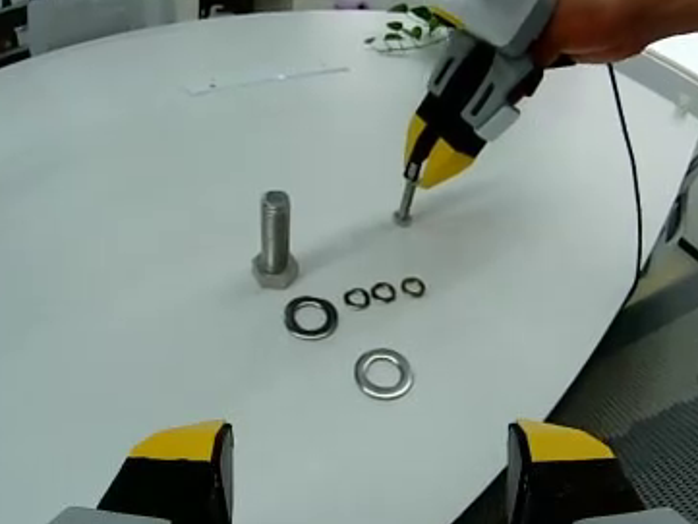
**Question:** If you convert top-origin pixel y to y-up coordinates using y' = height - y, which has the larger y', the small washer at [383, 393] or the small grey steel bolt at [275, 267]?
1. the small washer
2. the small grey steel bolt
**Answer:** 2

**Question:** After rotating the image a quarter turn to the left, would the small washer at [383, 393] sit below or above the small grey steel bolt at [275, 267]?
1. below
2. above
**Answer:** 2

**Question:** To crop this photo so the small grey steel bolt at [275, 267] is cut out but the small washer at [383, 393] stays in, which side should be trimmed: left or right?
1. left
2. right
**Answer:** 1

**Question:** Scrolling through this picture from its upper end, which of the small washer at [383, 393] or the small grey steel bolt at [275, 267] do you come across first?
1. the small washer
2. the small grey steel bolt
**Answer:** 2

